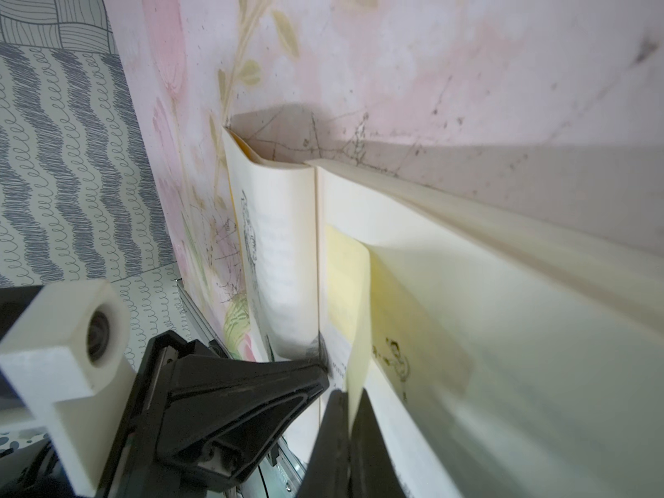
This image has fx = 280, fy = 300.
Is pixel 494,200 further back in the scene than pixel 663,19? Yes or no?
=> Yes.
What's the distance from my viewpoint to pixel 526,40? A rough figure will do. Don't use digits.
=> Seven centimetres.
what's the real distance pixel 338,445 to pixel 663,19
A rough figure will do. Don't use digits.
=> Eleven centimetres.
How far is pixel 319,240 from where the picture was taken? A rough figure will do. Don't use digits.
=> Fourteen centimetres.
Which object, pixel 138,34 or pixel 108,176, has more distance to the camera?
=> Pixel 108,176.
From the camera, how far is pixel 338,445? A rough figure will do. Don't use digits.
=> Seven centimetres.
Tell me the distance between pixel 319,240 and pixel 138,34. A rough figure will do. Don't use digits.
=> Thirty-five centimetres.
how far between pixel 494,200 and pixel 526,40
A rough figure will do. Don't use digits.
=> Four centimetres.
